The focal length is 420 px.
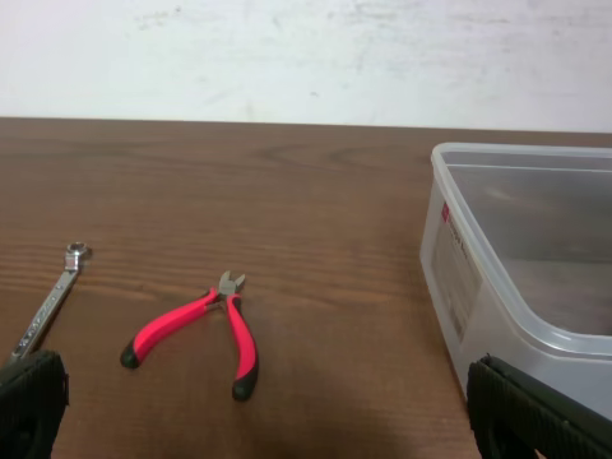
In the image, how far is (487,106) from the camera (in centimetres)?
56.2

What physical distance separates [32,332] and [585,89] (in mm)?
656

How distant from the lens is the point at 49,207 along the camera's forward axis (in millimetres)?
390

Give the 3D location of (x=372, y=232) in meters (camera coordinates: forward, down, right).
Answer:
(0.392, 0.003, 0.061)

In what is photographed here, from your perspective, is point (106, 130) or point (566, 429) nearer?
point (566, 429)

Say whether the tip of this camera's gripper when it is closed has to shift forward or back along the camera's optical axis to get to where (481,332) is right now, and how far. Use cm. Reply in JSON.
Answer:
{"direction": "forward", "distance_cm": 13.0}

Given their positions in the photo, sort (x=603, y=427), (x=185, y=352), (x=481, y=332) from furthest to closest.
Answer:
(x=185, y=352) → (x=481, y=332) → (x=603, y=427)

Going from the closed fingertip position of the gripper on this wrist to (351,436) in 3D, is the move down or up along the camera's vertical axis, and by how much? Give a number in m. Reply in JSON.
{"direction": "down", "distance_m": 0.082}

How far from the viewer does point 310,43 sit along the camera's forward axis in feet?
1.678

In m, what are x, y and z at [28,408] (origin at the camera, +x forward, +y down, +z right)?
(0.077, 0.036, -0.055)

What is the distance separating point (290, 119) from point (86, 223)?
1.010 feet

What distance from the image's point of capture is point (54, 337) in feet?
0.879

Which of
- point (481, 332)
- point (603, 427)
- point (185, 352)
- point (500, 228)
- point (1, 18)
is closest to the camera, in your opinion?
point (603, 427)

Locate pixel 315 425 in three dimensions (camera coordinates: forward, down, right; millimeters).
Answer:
(237, 112, 5)

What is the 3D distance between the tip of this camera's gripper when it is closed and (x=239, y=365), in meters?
0.181

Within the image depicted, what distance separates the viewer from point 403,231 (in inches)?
15.64

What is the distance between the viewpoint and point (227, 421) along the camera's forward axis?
23.3 cm

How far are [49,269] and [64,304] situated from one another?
0.048 metres

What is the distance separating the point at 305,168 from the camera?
1.589 ft

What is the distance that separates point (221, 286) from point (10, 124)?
46.3 cm

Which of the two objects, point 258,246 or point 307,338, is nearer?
point 307,338

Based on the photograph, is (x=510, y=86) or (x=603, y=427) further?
(x=510, y=86)

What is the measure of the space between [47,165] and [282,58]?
31.3 cm

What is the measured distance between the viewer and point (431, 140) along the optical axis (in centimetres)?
56.3

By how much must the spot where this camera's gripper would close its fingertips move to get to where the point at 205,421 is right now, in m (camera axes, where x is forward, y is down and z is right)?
(0.137, 0.076, -0.048)

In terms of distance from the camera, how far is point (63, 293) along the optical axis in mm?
295

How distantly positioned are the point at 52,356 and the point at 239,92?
0.507 m
